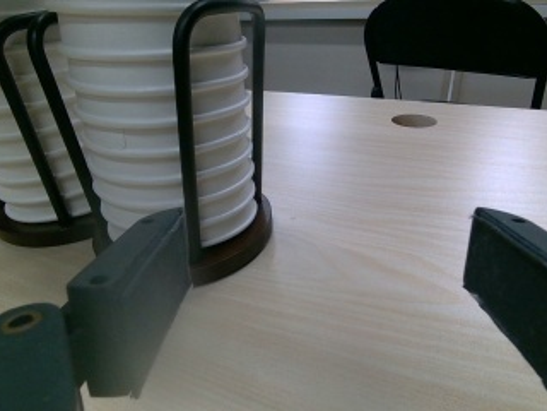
Query: farther from camera: the point at x=84, y=242 or the point at x=385, y=264?
Result: The point at x=84, y=242.
Query: As seen in the photo, which lies farther from the camera: the point at x=235, y=206 or the point at x=168, y=89?
Result: The point at x=235, y=206.
Query: If I'm looking through this camera, how far away is the point at x=457, y=144? No need to be exact. Say it as you would aloud.
Result: Thirty-five centimetres.
Query: How much distance separates the camera from the point at x=48, y=187? No need to be exact. Say it as you would aloud.
Result: Twenty-three centimetres.
Query: So how far away from us is the point at x=541, y=274 in this picture? No need to be exact. Say it as you would aloud.
Result: Seven centimetres.
Query: What's the distance between the point at x=457, y=144 and the point at x=235, y=206? No need to be exact. Say it as you would aloud.
Result: Twenty-five centimetres.
